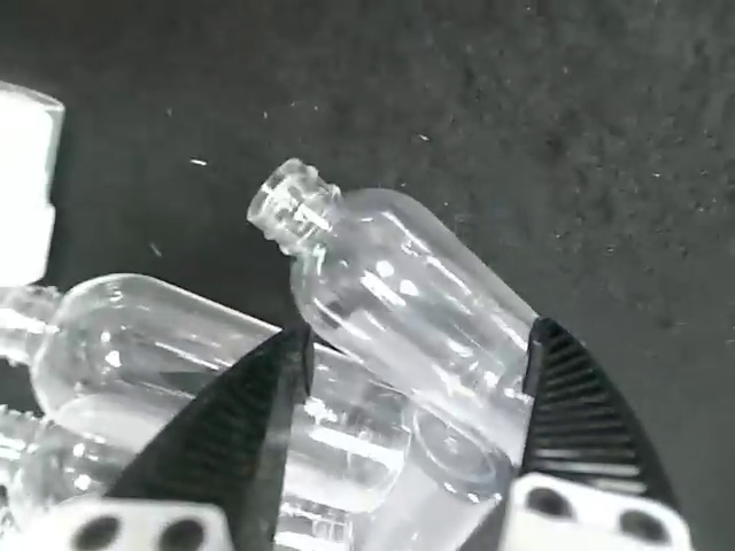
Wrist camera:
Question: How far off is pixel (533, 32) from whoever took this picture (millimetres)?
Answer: 131

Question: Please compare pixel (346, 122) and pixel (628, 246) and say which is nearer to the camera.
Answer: pixel (346, 122)

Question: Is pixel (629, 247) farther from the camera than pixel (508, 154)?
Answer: yes

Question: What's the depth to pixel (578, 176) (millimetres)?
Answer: 152

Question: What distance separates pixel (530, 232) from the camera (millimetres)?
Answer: 159

